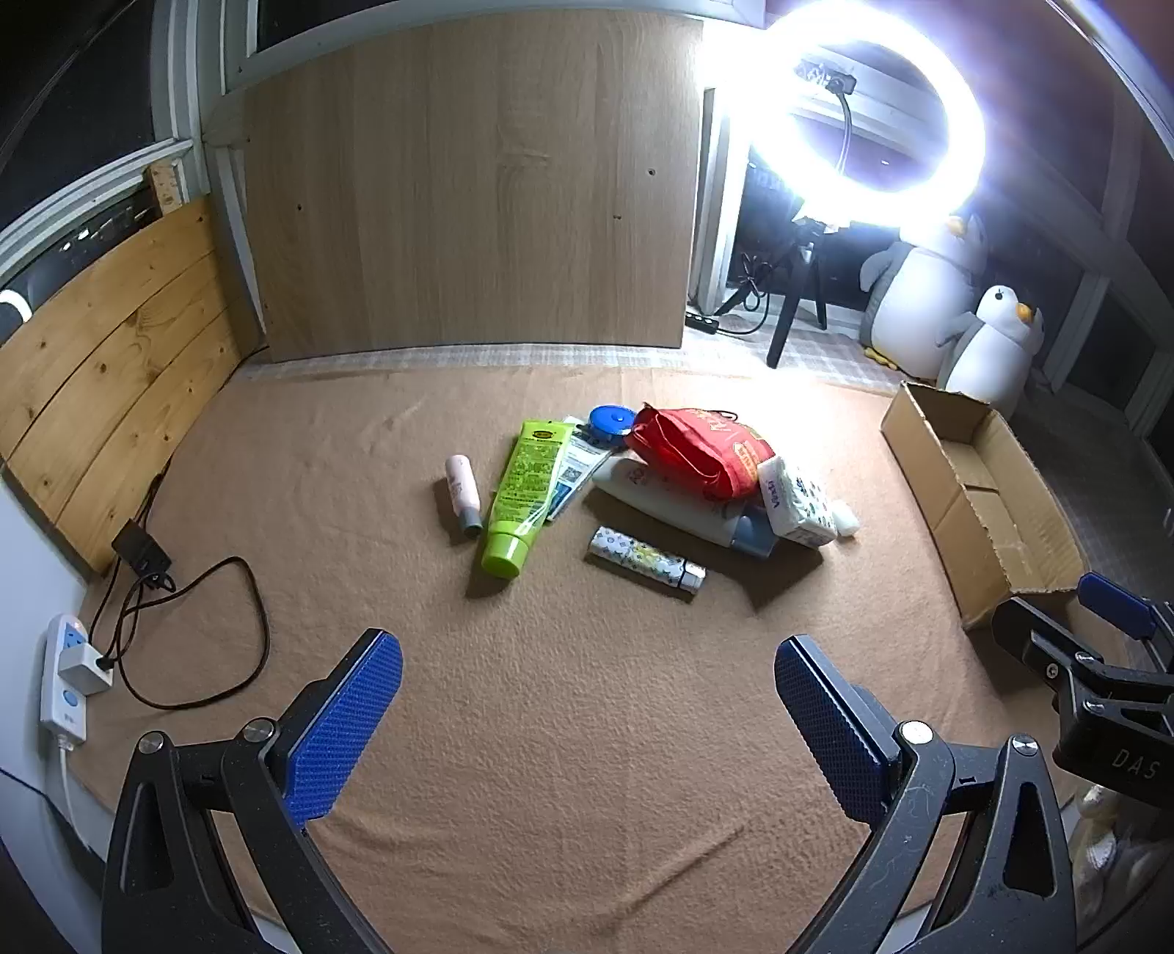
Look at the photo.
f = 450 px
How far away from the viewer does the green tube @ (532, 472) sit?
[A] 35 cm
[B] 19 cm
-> [A] 35 cm
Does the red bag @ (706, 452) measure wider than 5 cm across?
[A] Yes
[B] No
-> [A] Yes
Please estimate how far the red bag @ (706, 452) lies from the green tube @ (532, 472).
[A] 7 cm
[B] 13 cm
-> [B] 13 cm
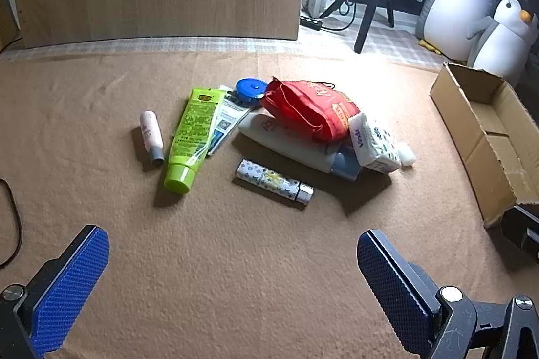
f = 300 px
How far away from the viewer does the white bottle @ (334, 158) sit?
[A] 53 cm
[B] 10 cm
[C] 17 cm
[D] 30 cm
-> [D] 30 cm
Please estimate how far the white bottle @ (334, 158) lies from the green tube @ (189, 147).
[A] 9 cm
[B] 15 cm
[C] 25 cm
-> [B] 15 cm
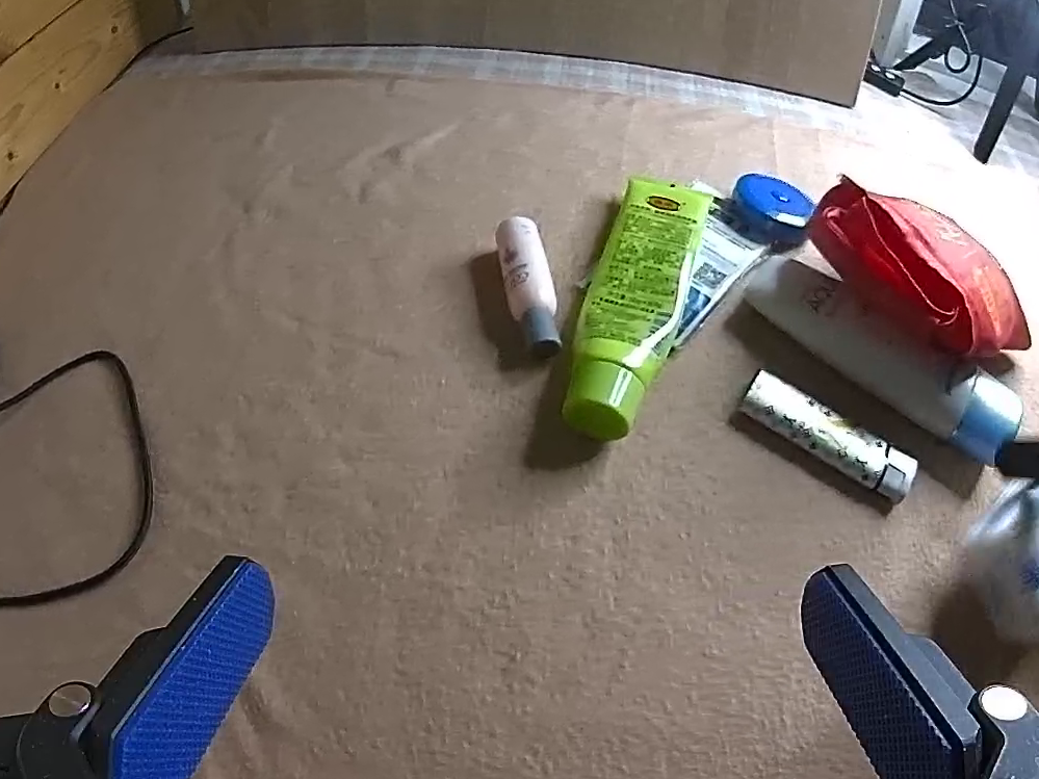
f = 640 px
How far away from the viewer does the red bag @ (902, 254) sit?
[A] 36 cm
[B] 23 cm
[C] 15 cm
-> [B] 23 cm
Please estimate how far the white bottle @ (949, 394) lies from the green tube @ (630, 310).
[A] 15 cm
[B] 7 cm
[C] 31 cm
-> [A] 15 cm
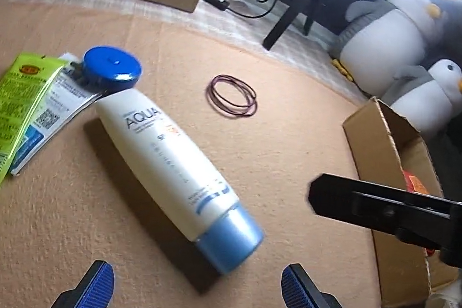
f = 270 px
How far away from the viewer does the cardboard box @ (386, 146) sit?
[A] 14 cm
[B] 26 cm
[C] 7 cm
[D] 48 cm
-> [B] 26 cm
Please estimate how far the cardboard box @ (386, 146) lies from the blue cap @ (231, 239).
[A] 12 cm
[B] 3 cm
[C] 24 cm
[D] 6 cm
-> [C] 24 cm
